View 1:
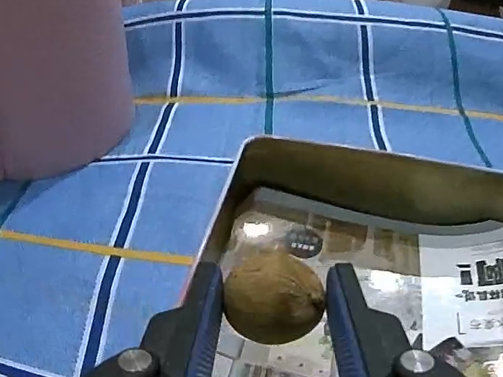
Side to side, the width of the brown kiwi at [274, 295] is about 2.8 centimeters.
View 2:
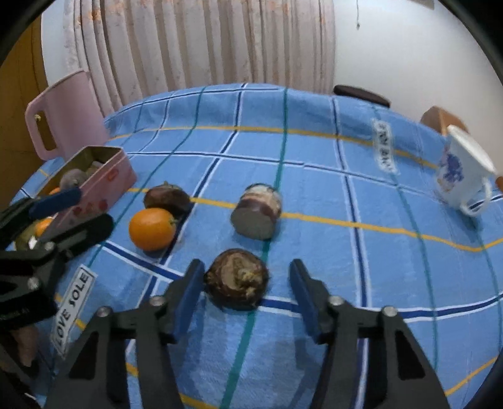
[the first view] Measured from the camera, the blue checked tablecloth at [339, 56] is 35.1 centimeters away.
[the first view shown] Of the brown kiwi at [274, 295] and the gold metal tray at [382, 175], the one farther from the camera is the gold metal tray.
